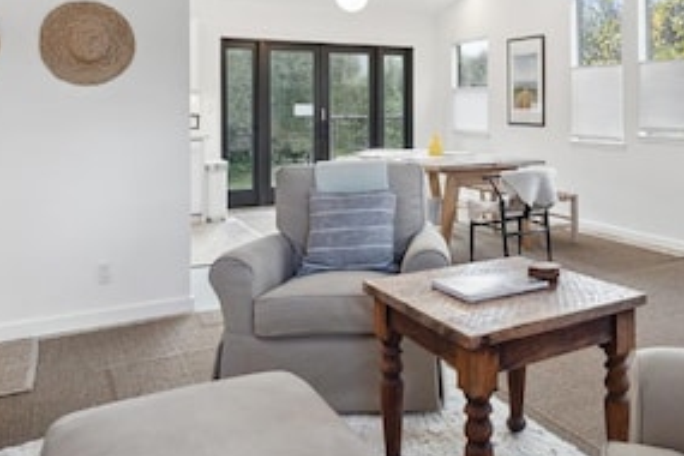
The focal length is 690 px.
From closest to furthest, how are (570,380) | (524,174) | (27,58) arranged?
(570,380)
(27,58)
(524,174)

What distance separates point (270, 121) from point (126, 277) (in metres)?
4.37

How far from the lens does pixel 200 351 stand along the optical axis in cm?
369

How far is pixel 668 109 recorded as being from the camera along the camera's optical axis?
5.16 metres

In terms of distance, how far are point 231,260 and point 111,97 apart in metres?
1.74

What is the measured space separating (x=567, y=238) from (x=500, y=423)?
354 centimetres

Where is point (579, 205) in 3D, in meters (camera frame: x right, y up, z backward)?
(2.27, 0.20, -6.36)

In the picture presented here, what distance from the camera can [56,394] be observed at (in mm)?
3286

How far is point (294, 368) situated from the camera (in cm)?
275

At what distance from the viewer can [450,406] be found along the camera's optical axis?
2816mm

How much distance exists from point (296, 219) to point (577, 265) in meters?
2.55

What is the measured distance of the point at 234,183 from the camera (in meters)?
8.33

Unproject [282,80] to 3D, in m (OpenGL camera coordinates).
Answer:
(-0.67, 1.77, -8.33)

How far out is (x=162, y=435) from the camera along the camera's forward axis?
1689 millimetres

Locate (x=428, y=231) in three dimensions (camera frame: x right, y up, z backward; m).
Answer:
(0.40, -0.01, -3.14)

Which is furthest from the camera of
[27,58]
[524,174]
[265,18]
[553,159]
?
[265,18]

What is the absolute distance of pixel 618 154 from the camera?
579cm

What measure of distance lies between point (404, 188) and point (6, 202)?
6.97ft

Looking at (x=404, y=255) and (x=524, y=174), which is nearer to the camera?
(x=404, y=255)

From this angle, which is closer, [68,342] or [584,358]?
[584,358]

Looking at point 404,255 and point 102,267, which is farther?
point 102,267

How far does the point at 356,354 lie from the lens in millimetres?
2741

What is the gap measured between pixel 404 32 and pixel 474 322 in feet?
24.0
